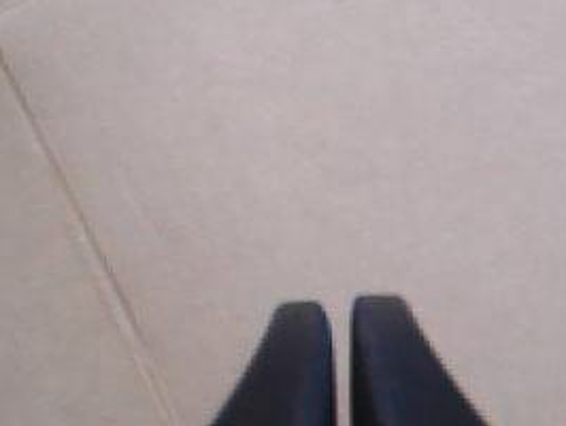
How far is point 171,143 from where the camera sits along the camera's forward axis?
318mm

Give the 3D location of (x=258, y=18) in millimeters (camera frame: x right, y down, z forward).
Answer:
(-8, -60, 320)

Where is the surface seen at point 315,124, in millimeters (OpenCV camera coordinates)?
(10, -27, 320)

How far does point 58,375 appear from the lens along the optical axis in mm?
314

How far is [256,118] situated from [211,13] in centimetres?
3.5

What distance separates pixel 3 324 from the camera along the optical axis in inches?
12.38

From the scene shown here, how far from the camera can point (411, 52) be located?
324mm

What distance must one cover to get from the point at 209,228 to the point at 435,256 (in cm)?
6.9

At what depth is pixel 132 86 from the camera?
12.51 inches

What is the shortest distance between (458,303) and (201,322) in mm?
77

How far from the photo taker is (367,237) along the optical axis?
1.051 feet

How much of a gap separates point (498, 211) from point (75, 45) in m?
0.139

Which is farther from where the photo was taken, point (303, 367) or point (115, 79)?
point (115, 79)

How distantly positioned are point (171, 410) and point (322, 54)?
4.50 inches

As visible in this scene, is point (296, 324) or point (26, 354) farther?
point (26, 354)

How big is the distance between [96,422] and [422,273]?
0.342 feet

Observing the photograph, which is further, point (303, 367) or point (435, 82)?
point (435, 82)

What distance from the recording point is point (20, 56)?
0.317m

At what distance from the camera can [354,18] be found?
323 millimetres

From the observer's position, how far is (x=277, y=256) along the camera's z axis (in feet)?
1.044

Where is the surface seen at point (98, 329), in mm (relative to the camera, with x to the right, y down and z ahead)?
(-53, 33, 315)
